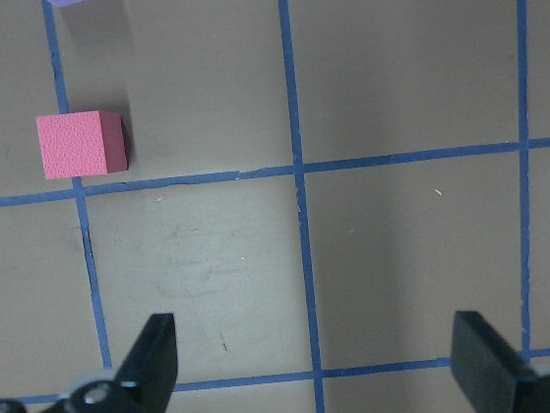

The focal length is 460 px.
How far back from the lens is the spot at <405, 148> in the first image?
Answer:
around 19.2 inches
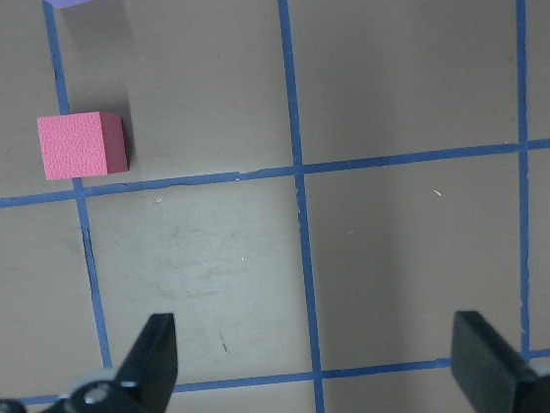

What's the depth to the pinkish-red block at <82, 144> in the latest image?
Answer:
around 17.1 inches
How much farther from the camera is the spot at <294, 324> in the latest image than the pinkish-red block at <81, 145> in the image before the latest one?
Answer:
3.5 inches
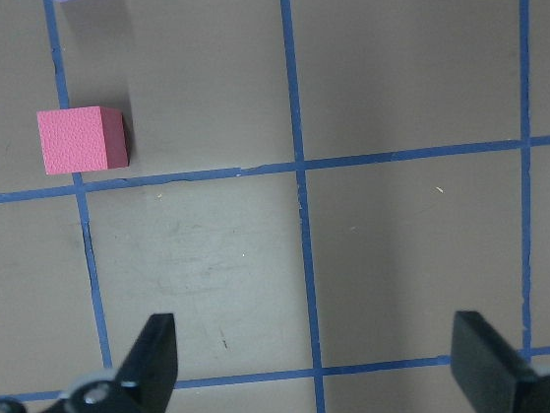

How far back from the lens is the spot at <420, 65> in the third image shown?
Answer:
around 18.6 inches
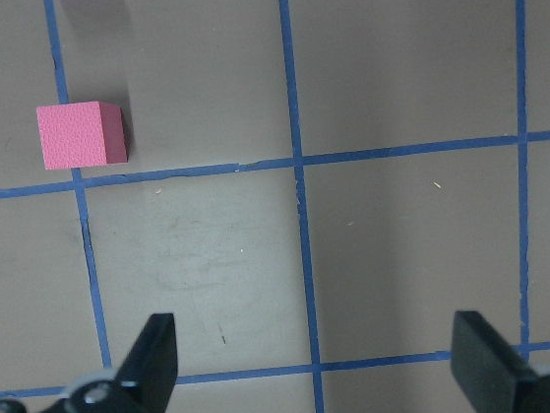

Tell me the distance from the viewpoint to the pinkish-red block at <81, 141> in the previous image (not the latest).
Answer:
around 17.0 inches
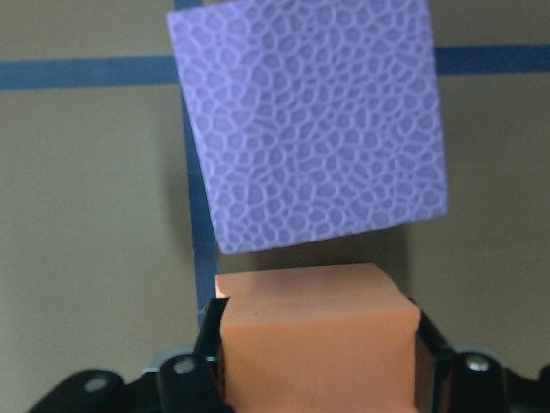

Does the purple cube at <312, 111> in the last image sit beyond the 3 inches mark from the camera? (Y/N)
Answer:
Y
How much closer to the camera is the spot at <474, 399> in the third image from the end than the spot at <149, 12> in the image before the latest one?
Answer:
13.7 inches
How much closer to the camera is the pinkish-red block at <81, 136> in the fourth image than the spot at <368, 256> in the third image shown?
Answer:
2.8 inches
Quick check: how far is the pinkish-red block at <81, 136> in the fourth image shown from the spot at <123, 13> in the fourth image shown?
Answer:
around 5.6 inches
